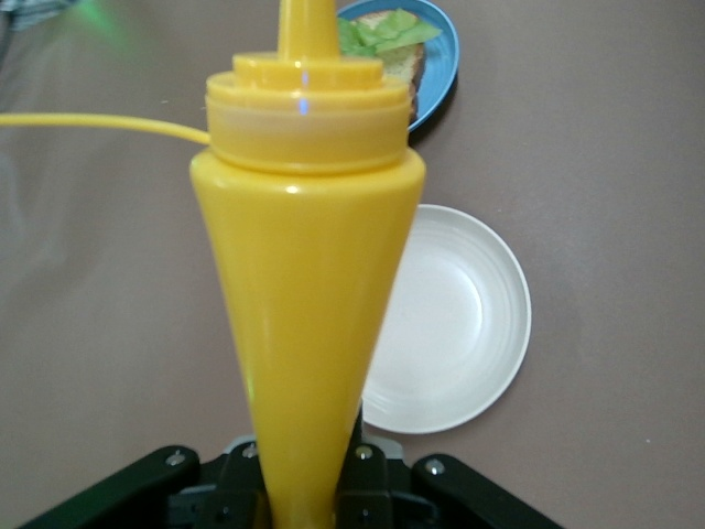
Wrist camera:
<question>Please compute the straight-line distance between the surface at (370, 373) and the surface at (414, 317). I need it in meters.</question>
<answer>~0.063 m</answer>
<question>Give the depth of the surface at (604, 482) relative to the camera. I need it in meters.</question>
<answer>Around 0.311 m.</answer>
<question>Given 0.2 m, is the surface at (414, 317) nearer the camera than that? (Y/N)</question>
<answer>N.</answer>
<question>In this image, which is closer: the surface at (588, 392) or the surface at (370, 373)?</question>
<answer>I'd say the surface at (588, 392).</answer>
